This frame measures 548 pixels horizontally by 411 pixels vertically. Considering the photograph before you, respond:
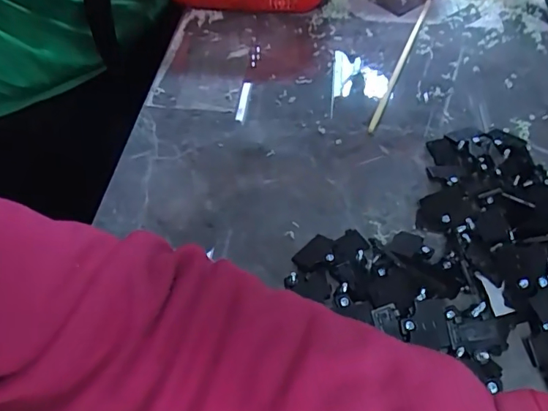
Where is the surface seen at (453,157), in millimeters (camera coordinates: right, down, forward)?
(122, -33, 340)

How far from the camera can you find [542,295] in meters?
0.257

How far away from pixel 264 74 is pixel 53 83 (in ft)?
0.741

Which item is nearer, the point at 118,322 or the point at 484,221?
the point at 118,322

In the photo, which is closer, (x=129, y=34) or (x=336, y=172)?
(x=336, y=172)

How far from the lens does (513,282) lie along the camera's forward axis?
262mm

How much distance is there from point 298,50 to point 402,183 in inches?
6.46

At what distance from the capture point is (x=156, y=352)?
188mm

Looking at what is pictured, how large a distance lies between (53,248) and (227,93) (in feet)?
0.758

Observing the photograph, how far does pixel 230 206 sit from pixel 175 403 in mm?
148

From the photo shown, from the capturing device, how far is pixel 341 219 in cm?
30.8

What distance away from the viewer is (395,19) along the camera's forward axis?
0.443 m

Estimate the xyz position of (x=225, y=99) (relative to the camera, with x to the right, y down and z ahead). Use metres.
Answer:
(-0.037, -0.081, 0.385)

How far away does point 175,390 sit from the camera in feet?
0.614

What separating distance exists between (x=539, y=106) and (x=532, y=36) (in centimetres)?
9.2

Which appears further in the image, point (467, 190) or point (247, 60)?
point (247, 60)

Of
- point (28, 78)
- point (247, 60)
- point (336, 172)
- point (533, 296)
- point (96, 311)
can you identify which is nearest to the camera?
point (96, 311)

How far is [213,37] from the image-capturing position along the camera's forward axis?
0.438 meters

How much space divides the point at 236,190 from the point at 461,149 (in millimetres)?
156

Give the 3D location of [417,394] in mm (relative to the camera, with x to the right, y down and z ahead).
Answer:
(46, 60, 159)

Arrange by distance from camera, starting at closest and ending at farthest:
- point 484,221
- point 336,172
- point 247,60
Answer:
point 484,221
point 336,172
point 247,60

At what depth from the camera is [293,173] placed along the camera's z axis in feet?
1.099

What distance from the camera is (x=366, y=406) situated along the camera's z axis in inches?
6.31
